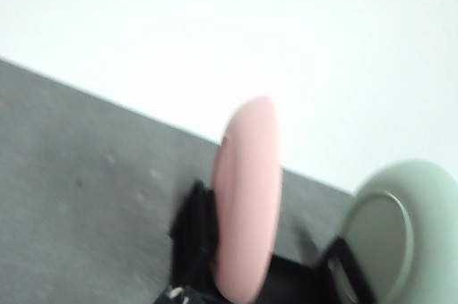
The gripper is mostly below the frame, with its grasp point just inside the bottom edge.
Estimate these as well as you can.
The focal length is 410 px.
Relative to the gripper, how far over to the left or right is the pink plate @ (247, 202) (centimeters)? A rough figure will do. Right by 5 centimetres.
Distance the end effector must still advance to draw even with the green plate @ (401, 257) (centimeters)? A rough figure will do. 22 centimetres.
Does the green plate @ (401, 257) appear on the left or right relative to the tool tip? Right.
Tool tip moves 50 centimetres along its heading. Still short of the pink plate @ (247, 202) afterwards? Answer yes or no. No.
